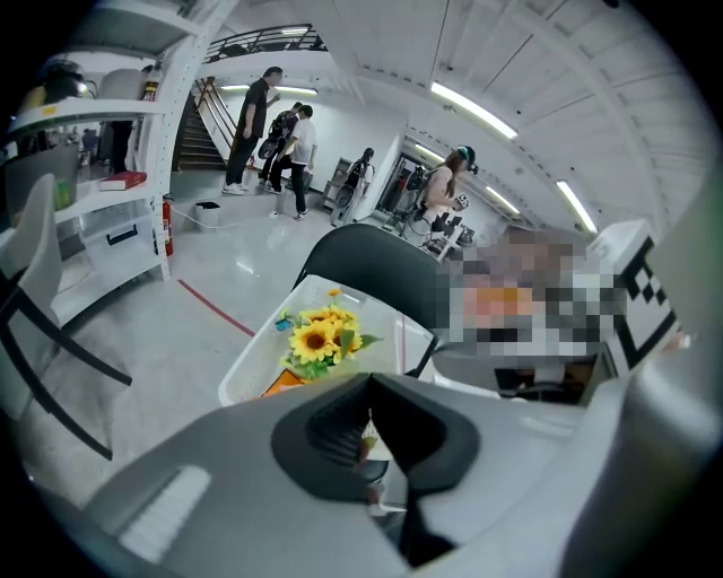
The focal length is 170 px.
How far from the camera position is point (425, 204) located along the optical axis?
1.145 metres

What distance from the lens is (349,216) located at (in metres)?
3.492

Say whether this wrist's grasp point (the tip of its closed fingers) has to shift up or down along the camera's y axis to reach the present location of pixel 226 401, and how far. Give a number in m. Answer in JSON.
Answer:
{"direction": "down", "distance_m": 0.080}

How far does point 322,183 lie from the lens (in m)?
3.626

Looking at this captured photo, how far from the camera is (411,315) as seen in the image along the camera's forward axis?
472 millimetres

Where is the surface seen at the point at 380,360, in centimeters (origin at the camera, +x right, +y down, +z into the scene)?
(3.2, 17.1, 38.7)

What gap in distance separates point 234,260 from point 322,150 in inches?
142.24

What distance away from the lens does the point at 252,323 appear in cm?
88.2

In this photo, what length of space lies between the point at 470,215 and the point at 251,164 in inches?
274.91

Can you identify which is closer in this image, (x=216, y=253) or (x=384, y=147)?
(x=216, y=253)

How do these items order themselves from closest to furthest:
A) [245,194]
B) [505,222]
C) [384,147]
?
1. [245,194]
2. [384,147]
3. [505,222]

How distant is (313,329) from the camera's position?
0.338m

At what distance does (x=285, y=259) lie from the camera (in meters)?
1.548

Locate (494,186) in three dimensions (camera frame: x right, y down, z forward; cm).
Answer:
(344.2, -277.4, 354.5)

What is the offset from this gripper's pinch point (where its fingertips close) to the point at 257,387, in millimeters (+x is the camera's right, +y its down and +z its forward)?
(-221, 138, 159)

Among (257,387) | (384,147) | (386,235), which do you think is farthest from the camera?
(384,147)

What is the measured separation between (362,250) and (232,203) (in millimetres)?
2014

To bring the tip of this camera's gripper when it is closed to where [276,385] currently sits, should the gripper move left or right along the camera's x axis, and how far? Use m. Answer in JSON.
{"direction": "left", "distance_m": 0.182}

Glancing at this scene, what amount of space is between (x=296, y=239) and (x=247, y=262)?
81.3 centimetres

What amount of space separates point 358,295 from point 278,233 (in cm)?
193.7

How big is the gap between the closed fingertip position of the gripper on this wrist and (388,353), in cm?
28.0

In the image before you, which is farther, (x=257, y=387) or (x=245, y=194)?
(x=245, y=194)

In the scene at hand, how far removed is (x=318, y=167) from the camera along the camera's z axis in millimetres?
3444

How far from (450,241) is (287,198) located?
307.0 cm

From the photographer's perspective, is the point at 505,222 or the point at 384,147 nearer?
the point at 384,147

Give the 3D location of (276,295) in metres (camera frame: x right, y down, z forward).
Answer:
(-0.653, 0.044, 1.142)

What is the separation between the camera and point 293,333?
32.5 centimetres
